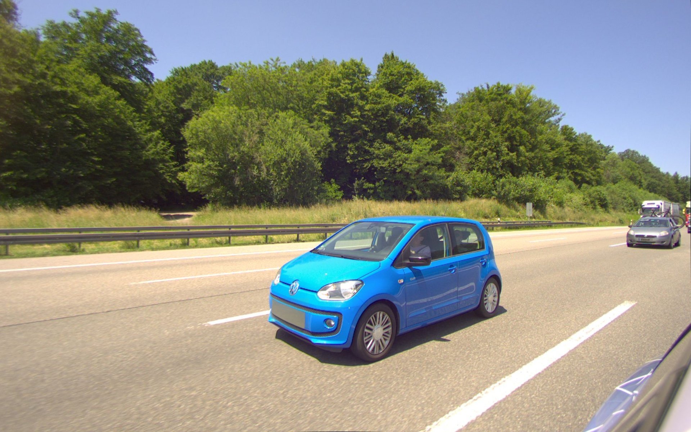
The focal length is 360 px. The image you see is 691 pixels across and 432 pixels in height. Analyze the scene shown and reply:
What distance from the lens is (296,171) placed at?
33.2 m

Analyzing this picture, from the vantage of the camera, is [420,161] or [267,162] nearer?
[267,162]

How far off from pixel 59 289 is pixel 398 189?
3576cm

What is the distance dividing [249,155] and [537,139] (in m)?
59.9

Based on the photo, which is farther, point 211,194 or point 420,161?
point 420,161

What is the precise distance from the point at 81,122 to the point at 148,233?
22939 mm

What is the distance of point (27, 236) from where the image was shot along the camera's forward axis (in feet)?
49.6

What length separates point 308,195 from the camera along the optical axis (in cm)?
3424

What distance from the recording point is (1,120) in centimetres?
2563

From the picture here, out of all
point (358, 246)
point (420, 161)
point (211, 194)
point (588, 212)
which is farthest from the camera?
point (588, 212)

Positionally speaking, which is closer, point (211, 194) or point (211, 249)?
point (211, 249)

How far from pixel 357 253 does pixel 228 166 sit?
30171 millimetres

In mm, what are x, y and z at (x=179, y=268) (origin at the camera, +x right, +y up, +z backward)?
(-4471, -1510, -9899)

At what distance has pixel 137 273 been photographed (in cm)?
901

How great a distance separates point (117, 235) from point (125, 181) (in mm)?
19977

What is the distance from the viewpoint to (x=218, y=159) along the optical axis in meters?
32.8

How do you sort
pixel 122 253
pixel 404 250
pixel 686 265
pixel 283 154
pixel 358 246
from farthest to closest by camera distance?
pixel 283 154, pixel 122 253, pixel 686 265, pixel 358 246, pixel 404 250

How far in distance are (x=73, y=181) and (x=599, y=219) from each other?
244 feet

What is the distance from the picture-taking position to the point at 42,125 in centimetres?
2557

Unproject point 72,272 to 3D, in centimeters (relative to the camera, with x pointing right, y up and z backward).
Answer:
(-684, -149, -910)

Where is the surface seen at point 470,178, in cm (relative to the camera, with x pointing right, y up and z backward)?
(1824, 453, -5029)

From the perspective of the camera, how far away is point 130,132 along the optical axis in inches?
1302

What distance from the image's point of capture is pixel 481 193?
51.3 metres
